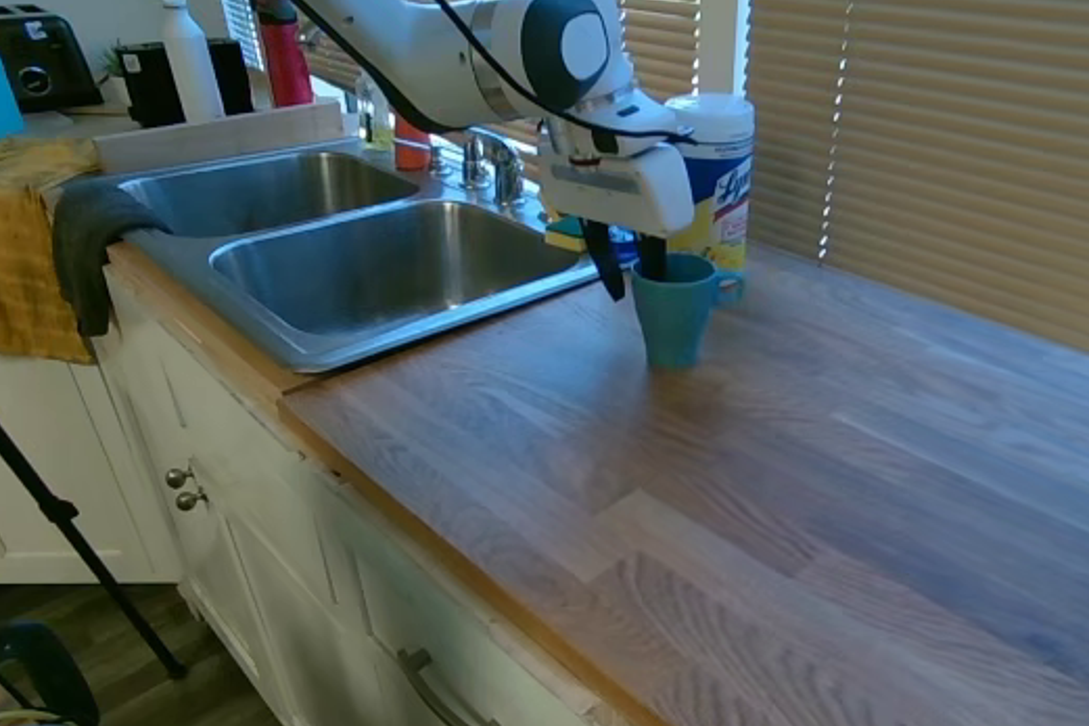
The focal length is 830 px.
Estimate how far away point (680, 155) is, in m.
0.717
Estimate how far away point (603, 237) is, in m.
0.844
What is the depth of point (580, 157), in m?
0.754
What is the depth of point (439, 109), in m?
0.662
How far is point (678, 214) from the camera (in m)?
0.725
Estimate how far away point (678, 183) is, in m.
0.717
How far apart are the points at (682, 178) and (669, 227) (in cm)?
4.2
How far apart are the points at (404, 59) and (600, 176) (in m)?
0.203
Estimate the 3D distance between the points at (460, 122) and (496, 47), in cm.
8.4
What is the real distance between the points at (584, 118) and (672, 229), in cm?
12.0
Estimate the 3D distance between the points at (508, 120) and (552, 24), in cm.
8.8
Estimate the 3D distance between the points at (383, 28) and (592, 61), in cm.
15.7
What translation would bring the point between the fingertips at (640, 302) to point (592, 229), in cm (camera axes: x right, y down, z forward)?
-4.9, -7.2, -2.1
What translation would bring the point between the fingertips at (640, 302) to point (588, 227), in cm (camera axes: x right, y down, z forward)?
-5.3, -7.5, -1.7
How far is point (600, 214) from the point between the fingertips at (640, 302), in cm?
10.6
